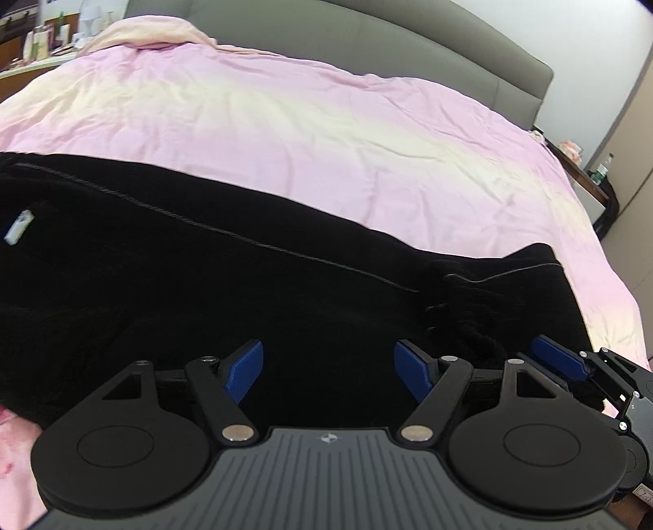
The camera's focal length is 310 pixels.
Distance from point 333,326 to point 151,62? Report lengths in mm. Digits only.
757
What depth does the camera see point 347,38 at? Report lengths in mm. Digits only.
892
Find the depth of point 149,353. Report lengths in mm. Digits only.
166
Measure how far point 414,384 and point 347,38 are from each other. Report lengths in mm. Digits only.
1206
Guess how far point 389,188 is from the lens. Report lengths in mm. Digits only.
445
